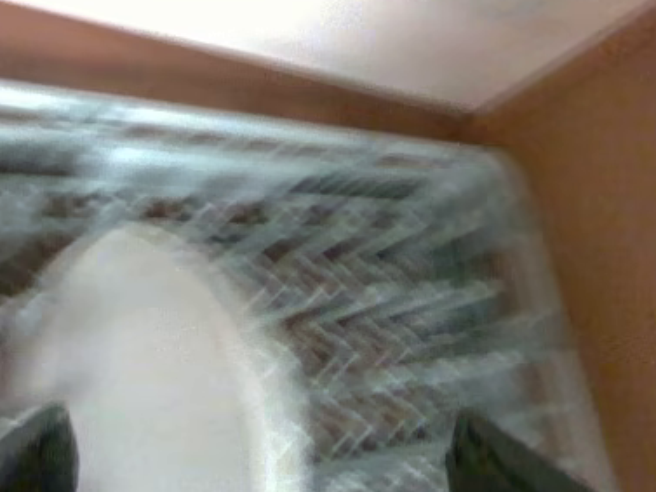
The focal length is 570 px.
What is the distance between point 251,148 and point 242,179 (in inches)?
1.27

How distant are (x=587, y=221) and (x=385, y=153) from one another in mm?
217

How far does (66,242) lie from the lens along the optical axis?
31.2 cm

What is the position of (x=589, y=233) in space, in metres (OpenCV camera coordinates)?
(0.234, -0.012, 0.543)

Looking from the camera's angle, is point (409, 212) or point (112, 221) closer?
point (112, 221)

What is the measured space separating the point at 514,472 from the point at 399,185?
424 mm

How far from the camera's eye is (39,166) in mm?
299

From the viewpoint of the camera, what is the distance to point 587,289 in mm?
536

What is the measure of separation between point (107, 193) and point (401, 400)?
0.884 ft

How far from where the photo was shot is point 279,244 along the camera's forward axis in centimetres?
42.7

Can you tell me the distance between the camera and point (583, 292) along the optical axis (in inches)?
21.17

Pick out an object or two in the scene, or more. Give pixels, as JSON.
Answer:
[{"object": "pale plate", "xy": [162, 388]}]

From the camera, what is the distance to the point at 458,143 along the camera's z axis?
0.664 meters

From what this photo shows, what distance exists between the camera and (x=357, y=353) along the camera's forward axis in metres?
0.441

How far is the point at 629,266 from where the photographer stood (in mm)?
512

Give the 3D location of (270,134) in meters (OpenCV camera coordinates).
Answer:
(-0.038, -0.073, 0.367)

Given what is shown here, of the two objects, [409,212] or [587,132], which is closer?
[409,212]

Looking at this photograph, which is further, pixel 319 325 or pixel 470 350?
pixel 470 350
